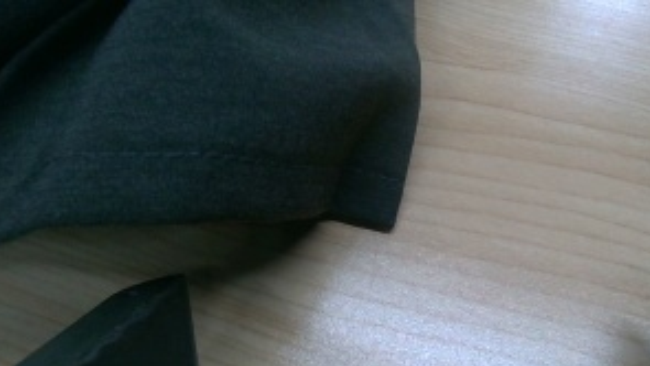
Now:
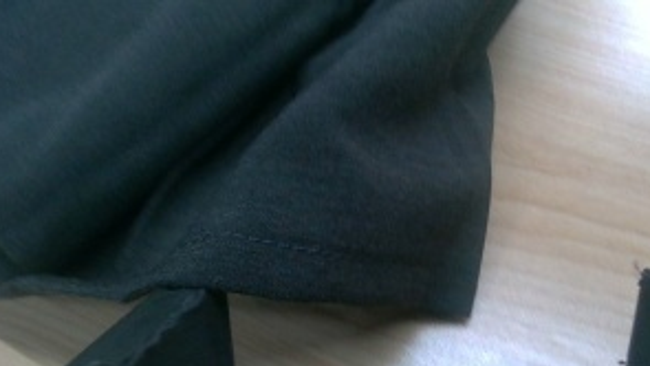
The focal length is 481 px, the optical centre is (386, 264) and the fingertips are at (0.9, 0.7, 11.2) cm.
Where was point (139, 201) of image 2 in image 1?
out of view
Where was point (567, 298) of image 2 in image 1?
[507, 198]
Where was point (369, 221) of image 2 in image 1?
[265, 111]
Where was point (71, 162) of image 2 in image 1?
out of view
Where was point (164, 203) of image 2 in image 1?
out of view
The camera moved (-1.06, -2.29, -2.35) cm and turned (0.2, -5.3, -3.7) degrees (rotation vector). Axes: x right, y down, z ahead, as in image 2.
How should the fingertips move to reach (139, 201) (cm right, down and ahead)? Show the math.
Match in image 1: out of view, so can't triangulate
Depth ~ 14.8 cm
Right of the camera = (x - centre x) * depth / focal length = (139 - 386) * 14.8 / 481 = -7.6 cm
Down from the camera = (y - centre y) * depth / focal length = (201 - 264) * 14.8 / 481 = -1.9 cm
Offset = (right, down, depth) - fingertips = (-7.6, -1.9, 14.8) - (0.9, 0.7, 11.2) = (-8.5, -2.6, 3.6) cm
Between the fingers? no
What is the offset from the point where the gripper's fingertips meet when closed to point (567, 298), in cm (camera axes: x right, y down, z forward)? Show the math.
Match in image 1: (507, 198)
Lens distortion: small
Without the rotation = (507, 198) rotated by (-0.2, 5.3, 3.7) degrees = (560, 207)
Shift in y = 207 - 298 = -91 px
Pixels from centre = 207 - 264 = -57 px
Depth = (focal length * move down - pixels from centre * move ahead) / shift = (481 * (-2.29) - (-57) * (-2.35)) / (-91) = (-1101.49 - 133.95) / (-91) = -1235.44 / (-91) = 13.6 cm
Right of the camera = (x - centre x) * depth / focal length = (567 - 386) * 13.6 / 481 = 5.1 cm
Down from the camera = (y - centre y) * depth / focal length = (298 - 264) * 13.6 / 481 = 1.0 cm
Offset = (right, down, depth) - fingertips = (5.1, 1.0, 13.6) - (0.9, 0.7, 11.2) = (4.2, 0.3, 2.4) cm
Between the fingers? no
